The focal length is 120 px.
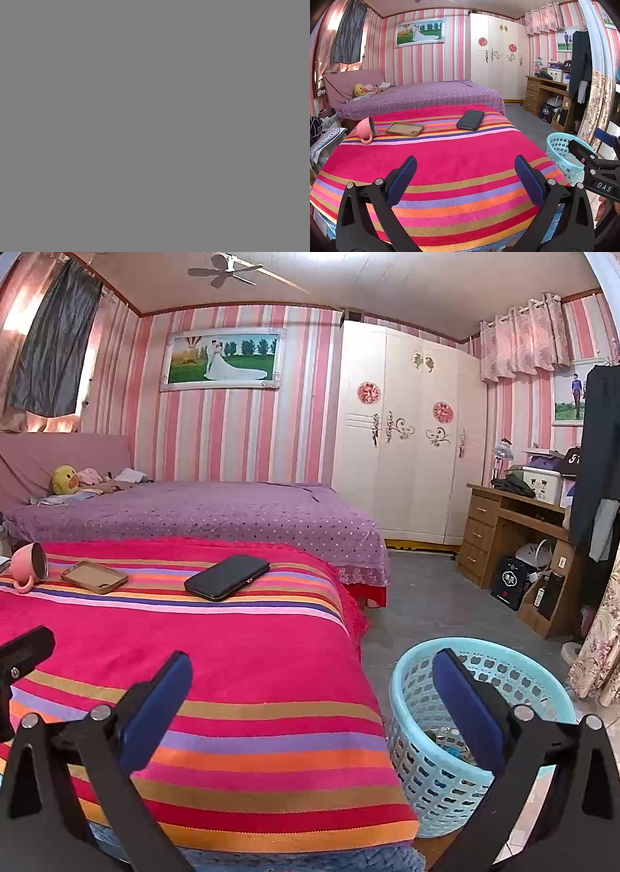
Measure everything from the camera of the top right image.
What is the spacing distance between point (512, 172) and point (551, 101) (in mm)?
2158

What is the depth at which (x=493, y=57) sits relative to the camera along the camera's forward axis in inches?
89.77

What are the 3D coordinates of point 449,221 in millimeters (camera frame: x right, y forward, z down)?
(-24, 140, 153)

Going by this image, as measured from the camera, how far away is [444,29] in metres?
2.294

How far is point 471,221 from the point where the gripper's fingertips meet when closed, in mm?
119

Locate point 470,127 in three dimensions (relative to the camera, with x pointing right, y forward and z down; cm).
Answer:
(2.1, 41.1, 1.4)

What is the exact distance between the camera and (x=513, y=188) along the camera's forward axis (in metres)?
0.196

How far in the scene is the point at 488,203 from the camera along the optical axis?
6.74 inches

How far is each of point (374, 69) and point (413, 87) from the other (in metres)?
1.478

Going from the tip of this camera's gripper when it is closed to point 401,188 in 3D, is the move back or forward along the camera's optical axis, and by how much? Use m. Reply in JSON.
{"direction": "back", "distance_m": 0.058}

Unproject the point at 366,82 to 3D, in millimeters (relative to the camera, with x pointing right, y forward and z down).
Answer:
(-1959, 1681, -818)

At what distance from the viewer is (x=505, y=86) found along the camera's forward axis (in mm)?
2600

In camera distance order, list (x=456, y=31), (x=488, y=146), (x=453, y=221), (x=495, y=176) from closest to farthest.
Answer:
(x=453, y=221) → (x=495, y=176) → (x=488, y=146) → (x=456, y=31)

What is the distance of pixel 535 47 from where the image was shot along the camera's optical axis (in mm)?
2124

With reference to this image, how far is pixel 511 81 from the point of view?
2.568m

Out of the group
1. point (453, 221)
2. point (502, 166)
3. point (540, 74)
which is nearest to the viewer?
point (453, 221)

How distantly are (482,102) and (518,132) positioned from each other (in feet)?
2.664

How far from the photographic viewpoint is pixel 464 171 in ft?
0.795

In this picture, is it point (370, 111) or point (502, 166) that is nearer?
point (502, 166)

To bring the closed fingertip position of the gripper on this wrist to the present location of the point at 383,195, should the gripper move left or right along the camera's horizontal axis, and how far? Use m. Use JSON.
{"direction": "left", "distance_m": 0.051}

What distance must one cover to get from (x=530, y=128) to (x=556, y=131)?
0.470 m

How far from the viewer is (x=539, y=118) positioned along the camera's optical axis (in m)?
1.912

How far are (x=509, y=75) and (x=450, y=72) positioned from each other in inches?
57.06

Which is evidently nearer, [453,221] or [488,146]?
[453,221]

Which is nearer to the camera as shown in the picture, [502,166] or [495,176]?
[495,176]

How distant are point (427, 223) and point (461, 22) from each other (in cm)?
349.1

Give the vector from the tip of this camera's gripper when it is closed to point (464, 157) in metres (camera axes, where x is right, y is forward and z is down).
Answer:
(-0.001, 0.154, 0.049)
